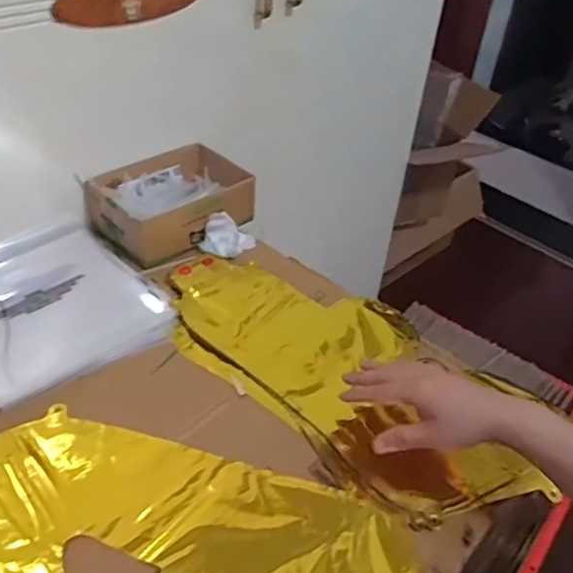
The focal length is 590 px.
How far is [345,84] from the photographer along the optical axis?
4.365 ft

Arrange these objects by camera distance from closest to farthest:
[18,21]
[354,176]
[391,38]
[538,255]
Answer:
[18,21] < [391,38] < [354,176] < [538,255]

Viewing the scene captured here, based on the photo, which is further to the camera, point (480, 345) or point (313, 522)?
point (480, 345)

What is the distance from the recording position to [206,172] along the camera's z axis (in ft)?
2.73

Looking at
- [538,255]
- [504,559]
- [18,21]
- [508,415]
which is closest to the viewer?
[508,415]

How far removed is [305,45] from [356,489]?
1.06 metres

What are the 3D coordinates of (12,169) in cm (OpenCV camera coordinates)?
(-31.6, -13.4, 67.4)

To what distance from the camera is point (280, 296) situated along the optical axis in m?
0.69

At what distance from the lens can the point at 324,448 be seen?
0.55m

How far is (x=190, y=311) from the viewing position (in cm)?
65.3

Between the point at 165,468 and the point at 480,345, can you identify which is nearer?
the point at 165,468

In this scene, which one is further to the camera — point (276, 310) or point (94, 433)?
point (276, 310)

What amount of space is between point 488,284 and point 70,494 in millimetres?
1879

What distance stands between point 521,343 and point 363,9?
4.293ft

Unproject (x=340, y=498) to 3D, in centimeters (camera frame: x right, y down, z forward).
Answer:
(4.5, 18.0, 50.6)

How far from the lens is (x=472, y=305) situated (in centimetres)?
215.6

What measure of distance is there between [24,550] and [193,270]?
348 mm

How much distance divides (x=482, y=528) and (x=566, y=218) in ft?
6.92

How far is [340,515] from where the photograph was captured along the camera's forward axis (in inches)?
19.53

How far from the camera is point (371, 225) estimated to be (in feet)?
4.91

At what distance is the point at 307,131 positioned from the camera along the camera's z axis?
1.42m

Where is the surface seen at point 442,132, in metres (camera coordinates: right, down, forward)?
(0.452, -0.447, 1.705)

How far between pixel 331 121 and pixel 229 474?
1041mm
